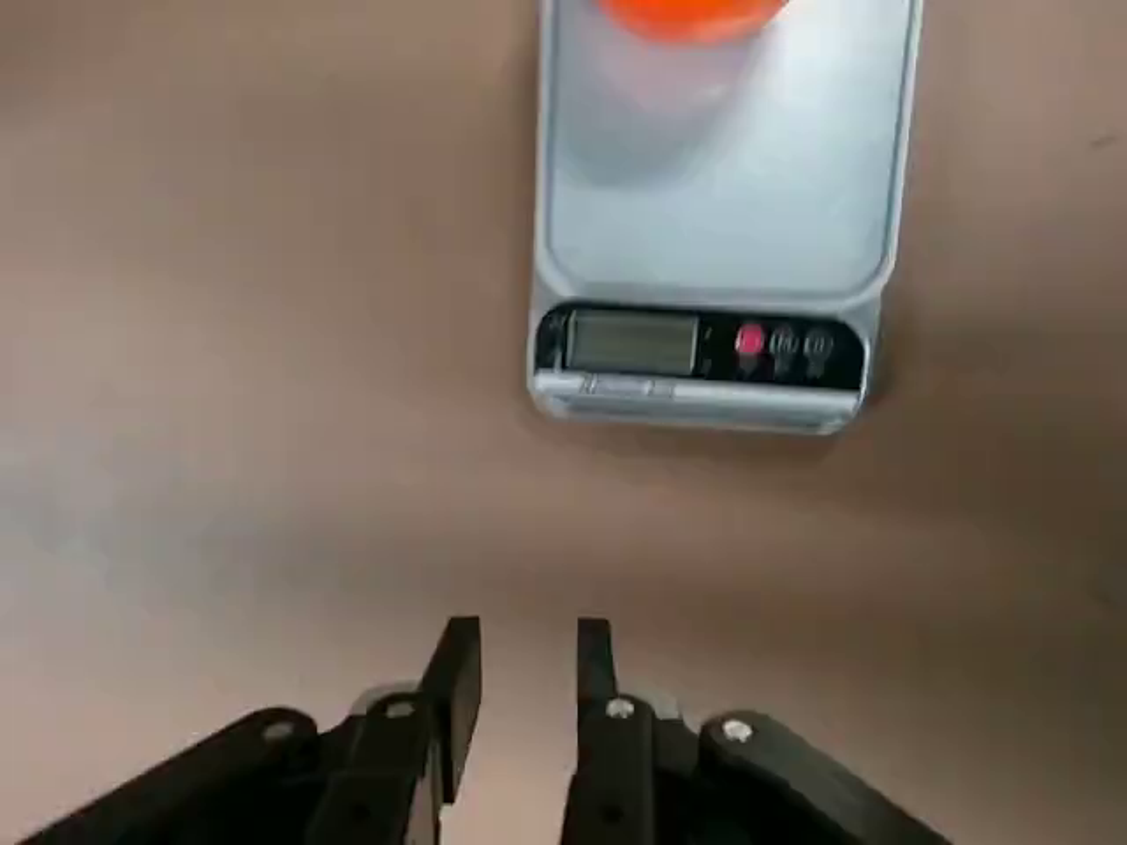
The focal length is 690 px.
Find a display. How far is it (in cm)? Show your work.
Position in the image: (608, 342)
Opposite edges: (569, 338), (694, 346)
Apparent size = √((694 - 569)² + (346 - 338)²) = 125 px
True size ≈ 5.4 cm
Distance = focal length × true size / apparent size = 690 × 5.4 / 125 = 29.8 cm
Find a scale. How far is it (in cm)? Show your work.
Position in the image: (722, 180)
Opposite edges: (538, 203), (898, 218)
Apparent size = √((898 - 538)² + (218 - 203)²) = 360 px
True size ≈ 14.2 cm
Distance = focal length × true size / apparent size = 690 × 14.2 / 360 = 27.2 cm
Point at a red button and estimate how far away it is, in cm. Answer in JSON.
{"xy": [752, 338], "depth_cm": 29.1}
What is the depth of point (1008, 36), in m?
0.283
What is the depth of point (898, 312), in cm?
30.4
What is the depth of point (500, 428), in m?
0.326
